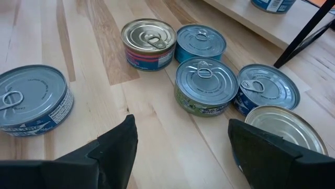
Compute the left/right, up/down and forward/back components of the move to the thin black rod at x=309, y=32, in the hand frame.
I can touch the thin black rod at x=309, y=32 with my fingertips by moving 19.1 centimeters to the right, 5.7 centimeters up and 16.5 centimeters forward.
